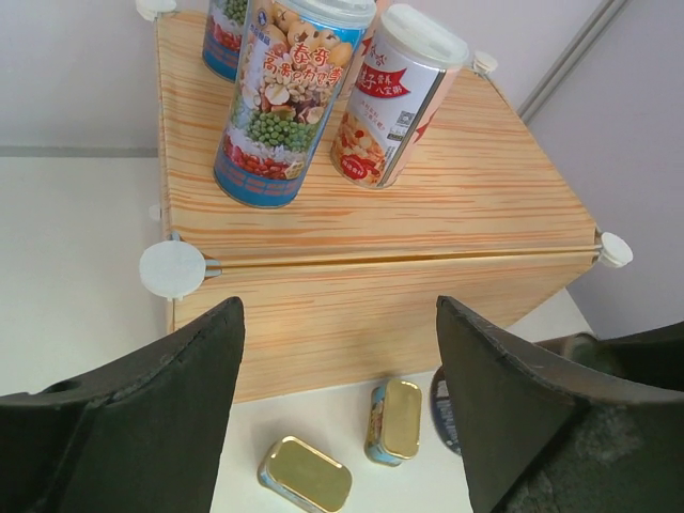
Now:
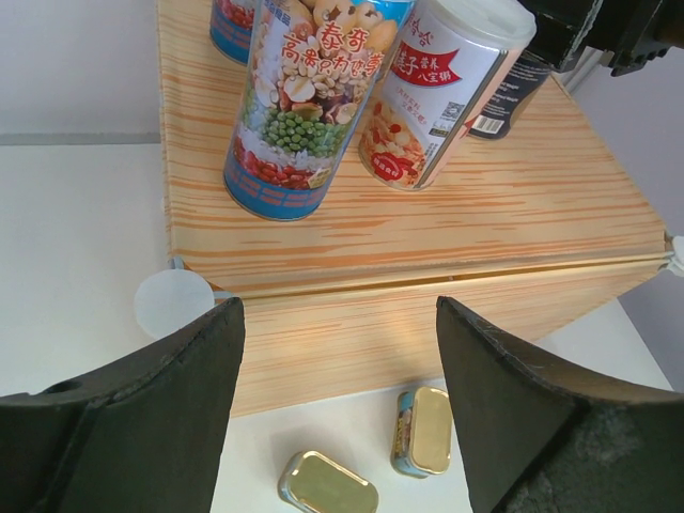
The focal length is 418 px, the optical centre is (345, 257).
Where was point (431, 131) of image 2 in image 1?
[388, 136]
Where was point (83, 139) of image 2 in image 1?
[77, 152]
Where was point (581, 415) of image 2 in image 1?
on the gripper
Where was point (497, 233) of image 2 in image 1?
[448, 225]
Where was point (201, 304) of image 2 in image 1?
[195, 269]
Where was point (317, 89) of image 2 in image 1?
[291, 94]
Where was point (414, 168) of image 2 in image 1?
[376, 168]
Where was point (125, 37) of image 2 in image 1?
[121, 60]
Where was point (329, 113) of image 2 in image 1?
[301, 114]
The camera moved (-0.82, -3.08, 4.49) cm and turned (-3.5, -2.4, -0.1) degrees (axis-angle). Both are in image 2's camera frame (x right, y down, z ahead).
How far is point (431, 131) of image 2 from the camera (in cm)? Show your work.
Match in image 1: (388, 136)
Lens distortion: small
Corrected for the turn = (388, 136) rotated by (3.5, 2.4, 0.1) degrees = (407, 107)
Disparity in x = 407 - 431 = -24 px
Pixels from centre = 407 - 345 = 62 px
Depth = (focal length × move right - pixels from centre × move ahead) / disparity = (418 × (-0.82) - 62 × 4.49) / (-24) = (-342.76 - 278.38) / (-24) = -621.14 / (-24) = 25.9 cm
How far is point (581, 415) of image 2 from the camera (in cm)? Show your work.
Match in image 1: it moves with the camera, so can't triangulate
Depth by eye ≈ 6.1 cm
